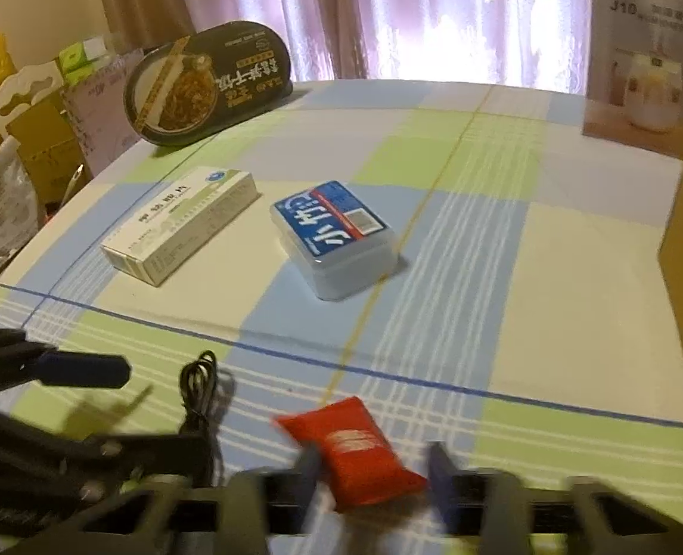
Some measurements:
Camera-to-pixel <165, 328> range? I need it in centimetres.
~27.7 centimetres

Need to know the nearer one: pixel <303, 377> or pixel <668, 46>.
Pixel <303, 377>

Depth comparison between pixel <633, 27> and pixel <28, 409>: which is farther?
Pixel <633, 27>

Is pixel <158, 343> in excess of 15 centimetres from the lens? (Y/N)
Y

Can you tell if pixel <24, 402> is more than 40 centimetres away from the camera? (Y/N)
N

